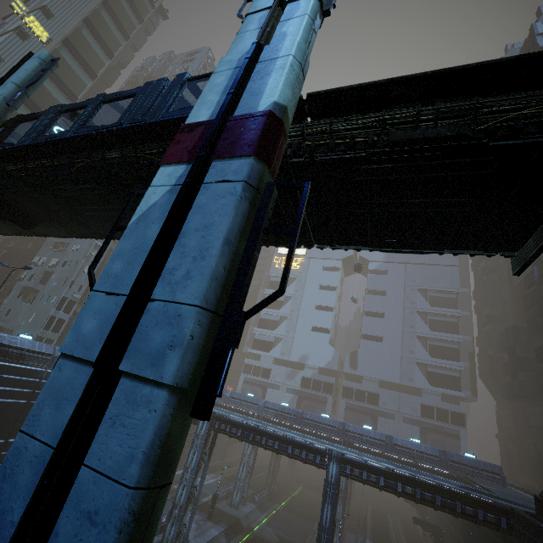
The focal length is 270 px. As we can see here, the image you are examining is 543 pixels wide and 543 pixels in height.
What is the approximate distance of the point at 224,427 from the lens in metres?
28.1

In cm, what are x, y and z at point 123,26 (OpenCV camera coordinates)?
(-2646, -4375, 4853)

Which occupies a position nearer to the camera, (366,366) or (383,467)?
(383,467)

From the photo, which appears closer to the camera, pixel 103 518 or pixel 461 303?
pixel 103 518

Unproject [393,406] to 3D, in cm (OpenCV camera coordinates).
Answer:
(2600, 2889, 5797)

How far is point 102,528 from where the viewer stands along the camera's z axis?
2480 mm

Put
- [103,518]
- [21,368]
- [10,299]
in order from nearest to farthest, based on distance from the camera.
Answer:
1. [103,518]
2. [21,368]
3. [10,299]

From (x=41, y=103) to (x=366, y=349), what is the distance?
244 ft

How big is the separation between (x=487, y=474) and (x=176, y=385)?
4392 centimetres

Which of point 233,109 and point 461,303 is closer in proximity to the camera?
point 233,109

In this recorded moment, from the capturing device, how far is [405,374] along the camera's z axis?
59.9 metres

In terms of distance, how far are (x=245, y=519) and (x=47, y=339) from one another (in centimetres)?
3704

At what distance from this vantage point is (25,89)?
1241 cm

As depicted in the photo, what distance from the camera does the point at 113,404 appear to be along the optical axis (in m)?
3.04

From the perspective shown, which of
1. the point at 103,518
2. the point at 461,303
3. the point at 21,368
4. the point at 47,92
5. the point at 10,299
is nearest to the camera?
the point at 103,518

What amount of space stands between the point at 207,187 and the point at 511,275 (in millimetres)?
73994

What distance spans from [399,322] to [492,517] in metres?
48.4

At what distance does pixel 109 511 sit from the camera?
253 cm

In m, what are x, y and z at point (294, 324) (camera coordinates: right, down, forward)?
(6.30, 14.32, 73.31)

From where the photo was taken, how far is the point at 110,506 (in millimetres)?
2543

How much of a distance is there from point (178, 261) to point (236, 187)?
54.4 inches

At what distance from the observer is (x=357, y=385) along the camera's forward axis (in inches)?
2437

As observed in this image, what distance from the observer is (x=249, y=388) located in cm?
6906
